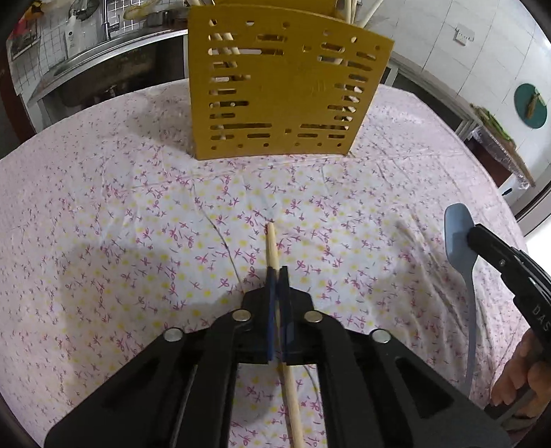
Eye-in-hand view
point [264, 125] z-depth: 16.6 centimetres
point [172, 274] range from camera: 12.4 centimetres
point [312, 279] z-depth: 13.8 centimetres
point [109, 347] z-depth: 9.0 centimetres
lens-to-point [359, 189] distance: 18.6 centimetres
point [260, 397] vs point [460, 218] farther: Point [460, 218]
